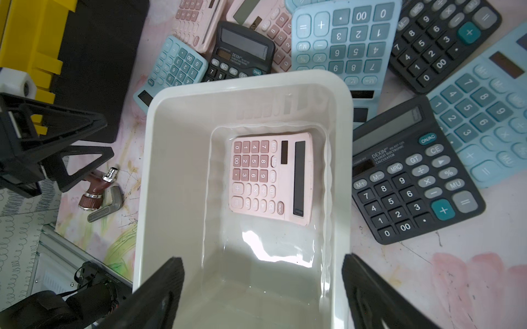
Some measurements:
Prompt: To centre the black calculator at (413, 176) in the next shot, should the wrist yaw left or right?
Response: right

Prompt: Was the camera aimed too far right to have the black calculator at (413, 176) centred?
Response: no

